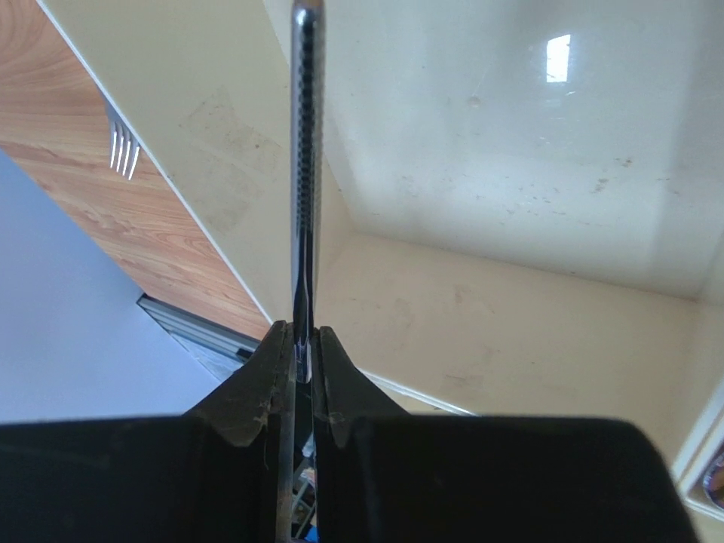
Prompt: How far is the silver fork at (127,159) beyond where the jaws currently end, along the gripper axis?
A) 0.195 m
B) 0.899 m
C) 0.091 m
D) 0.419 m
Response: A) 0.195 m

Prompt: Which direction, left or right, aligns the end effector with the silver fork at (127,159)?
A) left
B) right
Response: A) left

